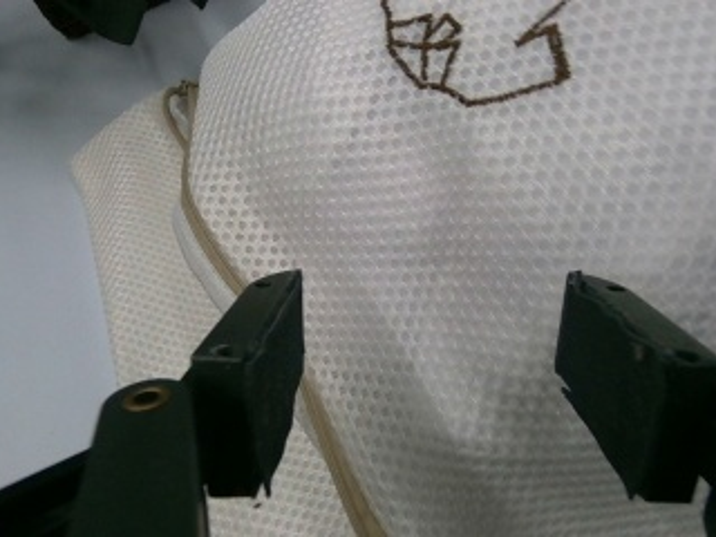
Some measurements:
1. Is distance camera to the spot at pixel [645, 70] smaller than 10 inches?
yep
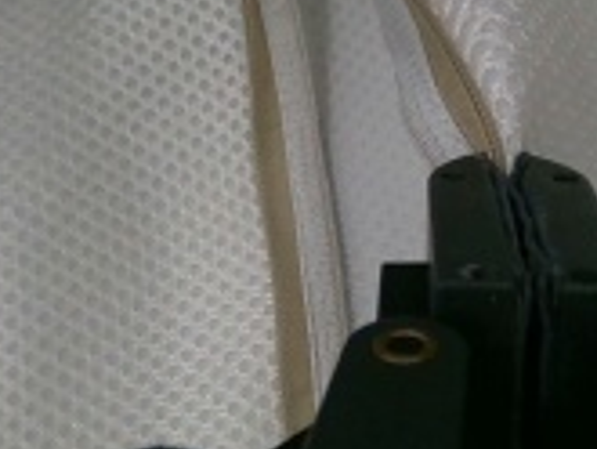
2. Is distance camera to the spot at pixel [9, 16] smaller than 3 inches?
nope
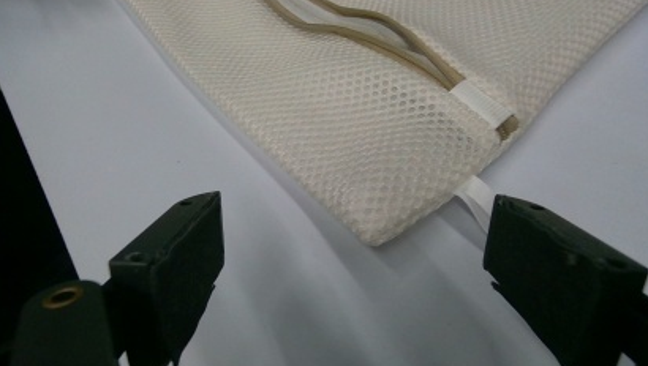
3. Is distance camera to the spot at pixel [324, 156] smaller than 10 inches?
yep
